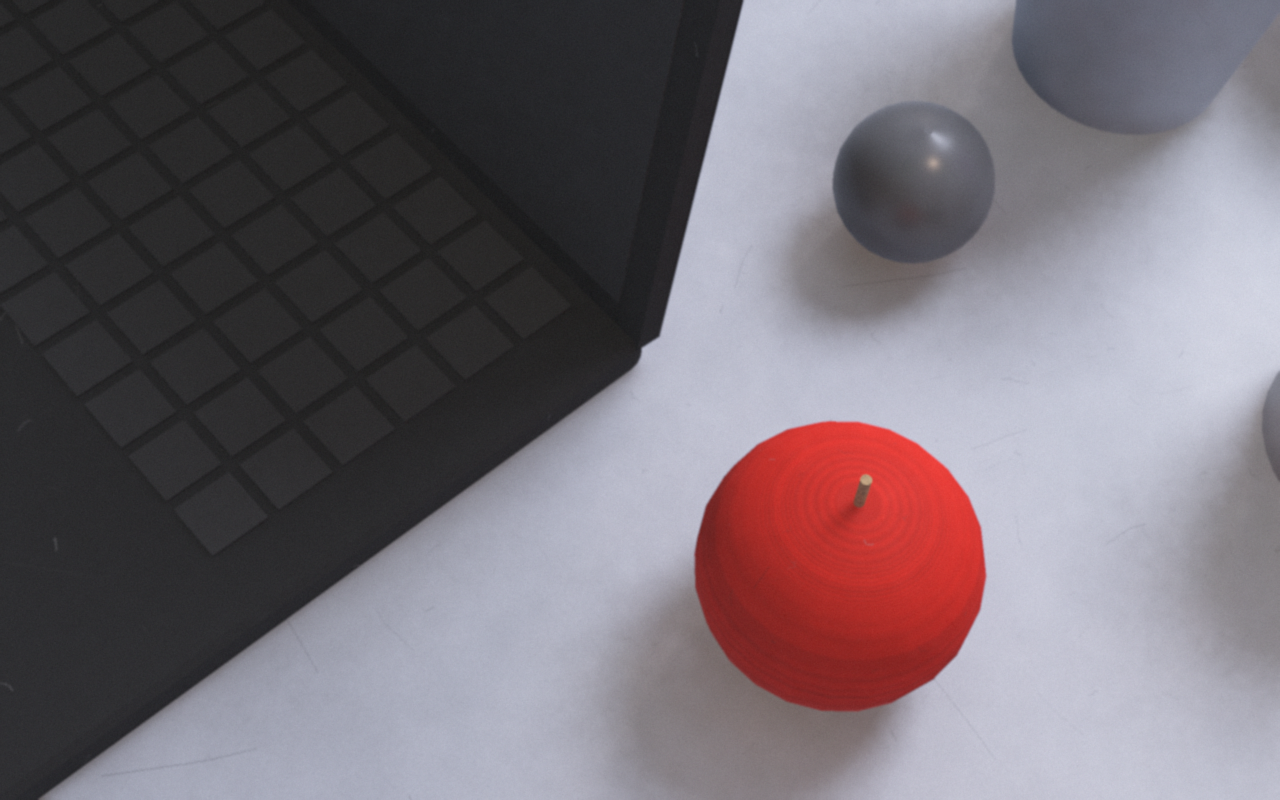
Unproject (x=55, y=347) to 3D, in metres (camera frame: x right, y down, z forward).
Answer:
(-0.146, -0.013, 0.476)

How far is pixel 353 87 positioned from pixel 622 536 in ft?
0.494

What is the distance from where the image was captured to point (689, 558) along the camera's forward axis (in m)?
0.470

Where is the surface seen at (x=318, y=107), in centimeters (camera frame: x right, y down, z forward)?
(-8.8, -8.0, 52.1)

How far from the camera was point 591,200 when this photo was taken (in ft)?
1.536

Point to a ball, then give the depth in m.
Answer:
(914, 182), 0.486 m

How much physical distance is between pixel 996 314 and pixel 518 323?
5.08 inches

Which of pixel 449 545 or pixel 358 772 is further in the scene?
pixel 449 545

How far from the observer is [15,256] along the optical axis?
1.607 ft

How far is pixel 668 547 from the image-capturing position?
471 mm

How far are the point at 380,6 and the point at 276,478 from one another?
0.425ft

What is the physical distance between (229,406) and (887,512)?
16.7 centimetres

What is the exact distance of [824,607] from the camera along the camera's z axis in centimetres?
40.6

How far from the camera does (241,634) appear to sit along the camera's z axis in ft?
1.452

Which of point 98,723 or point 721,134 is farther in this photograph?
point 721,134

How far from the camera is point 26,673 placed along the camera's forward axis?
433 mm

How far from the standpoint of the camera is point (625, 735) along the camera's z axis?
1.462 ft

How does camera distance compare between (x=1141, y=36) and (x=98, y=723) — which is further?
(x=1141, y=36)
